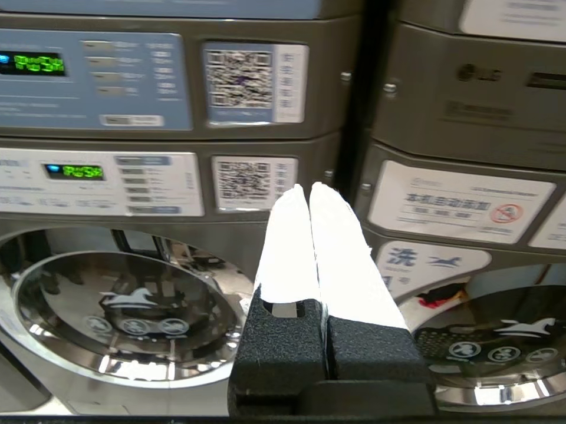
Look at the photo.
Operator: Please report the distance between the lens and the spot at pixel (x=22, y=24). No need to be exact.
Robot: roughly 34 cm
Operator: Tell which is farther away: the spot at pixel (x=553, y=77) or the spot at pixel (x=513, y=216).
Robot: the spot at pixel (x=513, y=216)
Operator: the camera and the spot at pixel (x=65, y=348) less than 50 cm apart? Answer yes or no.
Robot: no
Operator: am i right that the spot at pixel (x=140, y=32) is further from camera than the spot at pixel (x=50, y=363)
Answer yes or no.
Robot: no
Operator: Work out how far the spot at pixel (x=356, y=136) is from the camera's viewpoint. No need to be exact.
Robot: roughly 48 cm
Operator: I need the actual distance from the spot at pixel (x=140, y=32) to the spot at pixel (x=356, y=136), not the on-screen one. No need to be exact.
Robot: roughly 27 cm
